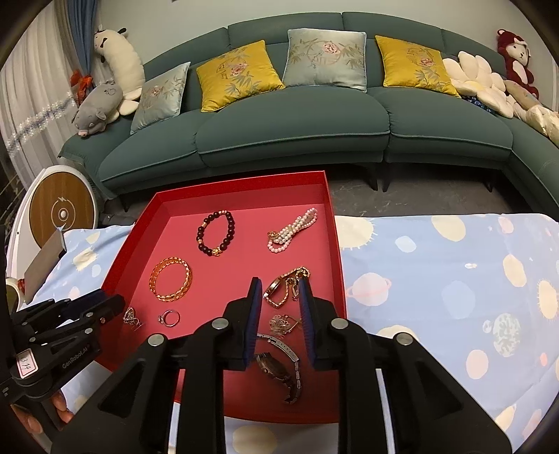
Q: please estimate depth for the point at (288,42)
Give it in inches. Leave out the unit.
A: 35.1
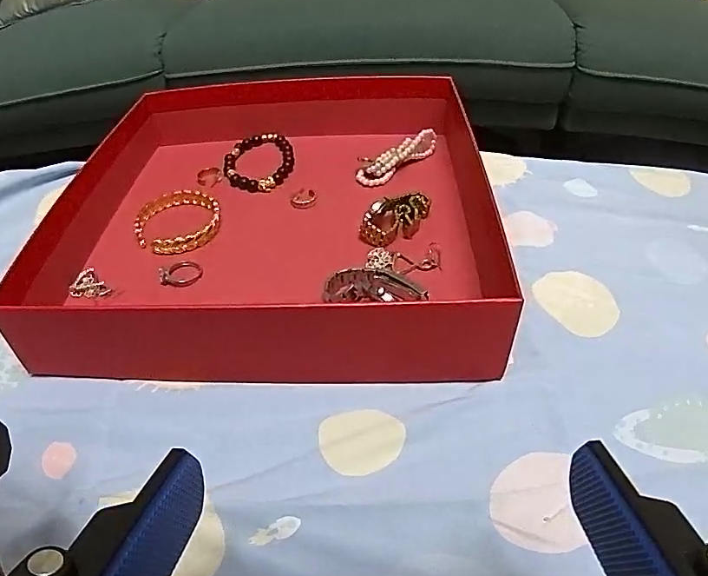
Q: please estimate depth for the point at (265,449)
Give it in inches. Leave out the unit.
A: 8.2
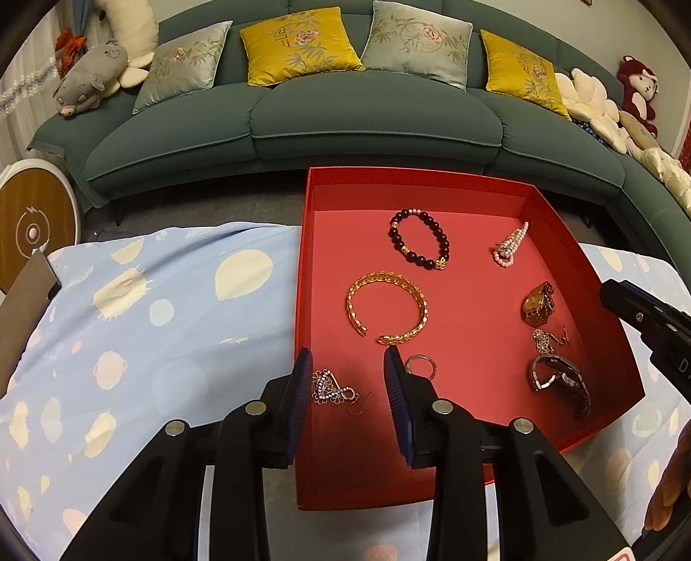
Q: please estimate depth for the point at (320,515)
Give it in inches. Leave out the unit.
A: 4.3
